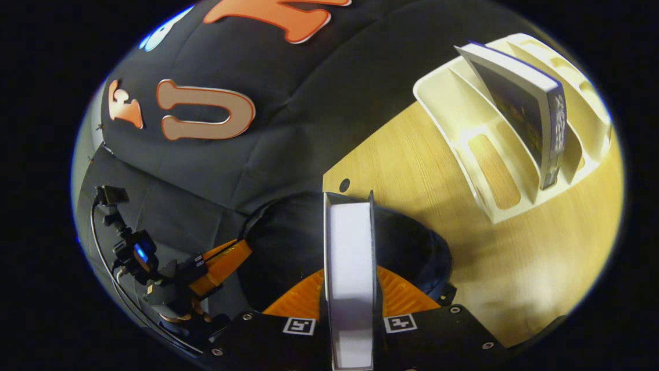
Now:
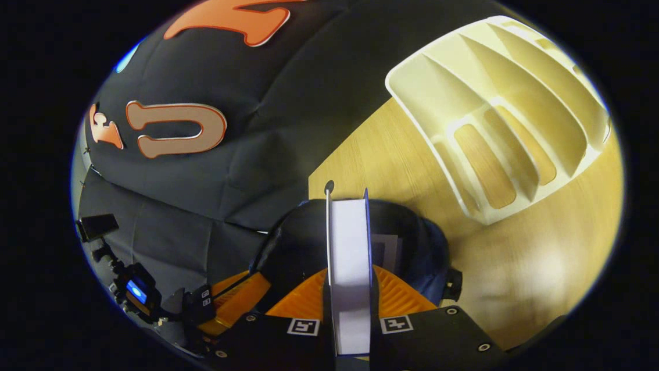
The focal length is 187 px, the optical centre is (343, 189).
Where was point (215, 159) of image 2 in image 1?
[237, 147]
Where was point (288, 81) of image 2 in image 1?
[320, 79]
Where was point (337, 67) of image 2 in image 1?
[366, 72]
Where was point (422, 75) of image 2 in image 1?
[446, 86]
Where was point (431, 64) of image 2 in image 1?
[454, 77]
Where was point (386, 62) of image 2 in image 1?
[414, 71]
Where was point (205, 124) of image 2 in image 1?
[234, 112]
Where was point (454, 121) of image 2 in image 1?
[469, 130]
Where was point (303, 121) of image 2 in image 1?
[328, 119]
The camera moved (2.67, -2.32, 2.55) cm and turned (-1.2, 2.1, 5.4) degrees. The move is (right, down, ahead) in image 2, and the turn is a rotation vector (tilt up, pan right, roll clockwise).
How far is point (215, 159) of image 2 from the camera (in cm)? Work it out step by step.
Same point in image 1: (237, 147)
Lens distortion: too large to triangulate
Depth ≈ 50.1 cm
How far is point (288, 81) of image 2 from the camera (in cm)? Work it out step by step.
Same point in image 1: (320, 79)
Lens distortion: too large to triangulate
Depth ≈ 34.4 cm
